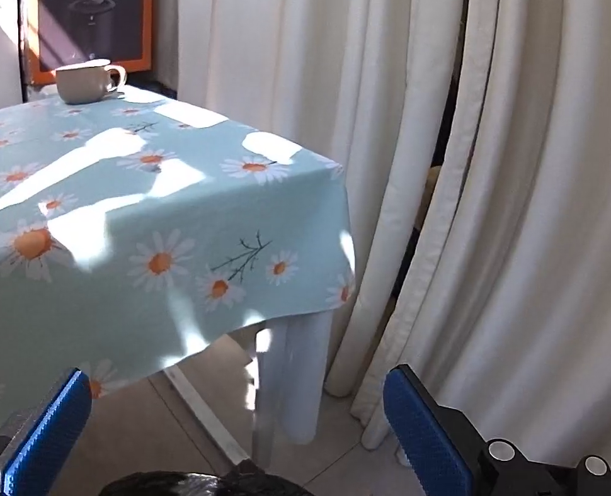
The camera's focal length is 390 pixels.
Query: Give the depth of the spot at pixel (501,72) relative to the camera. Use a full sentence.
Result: The photo places the spot at pixel (501,72) at a depth of 476 millimeters.
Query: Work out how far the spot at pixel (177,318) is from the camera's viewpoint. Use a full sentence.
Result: The camera is separated from the spot at pixel (177,318) by 322 millimeters.
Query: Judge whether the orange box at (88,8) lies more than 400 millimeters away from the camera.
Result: Yes
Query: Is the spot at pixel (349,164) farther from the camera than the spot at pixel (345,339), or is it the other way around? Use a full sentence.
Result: Seen from the camera, of the spot at pixel (349,164) and the spot at pixel (345,339) the further one is the spot at pixel (345,339).
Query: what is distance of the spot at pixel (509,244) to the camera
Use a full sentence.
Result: In camera coordinates, the spot at pixel (509,244) has a depth of 586 millimeters.
